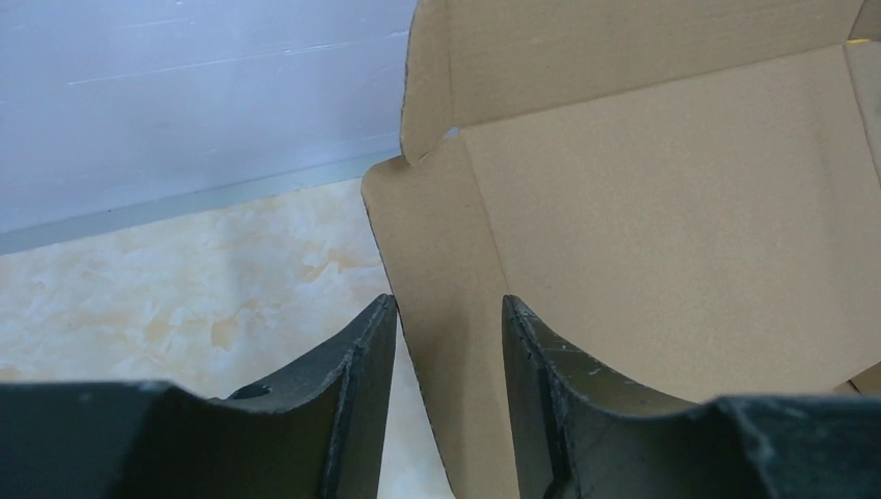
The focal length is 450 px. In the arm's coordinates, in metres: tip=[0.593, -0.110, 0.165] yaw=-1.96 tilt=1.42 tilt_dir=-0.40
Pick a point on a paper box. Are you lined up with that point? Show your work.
Paper box: pixel (665, 208)
Going straight down, the gripper lands at: (443, 325)
Offset right in the picture ~ 0.105 m
Offset up in the picture ~ 0.067 m
Picture right, in the arm's axes = (cos(yaw), sin(yaw)) = (cos(-1.96), sin(-1.96)) = (-0.379, -0.925)
Picture up, in the arm's axes = (-sin(yaw), cos(yaw)) = (0.925, -0.379)
Move = offset right * picture right + offset up * picture up = 0.105 * (-0.379, -0.925) + 0.067 * (0.925, -0.379) = (0.022, -0.123) m
New position = tip + move = (0.593, -0.110) + (0.022, -0.123) = (0.615, -0.233) m
Distance to move = sqrt(0.022**2 + (-0.123)**2) = 0.125 m
Lined up (within 0.02 m)? 0.125 >= 0.02, so no
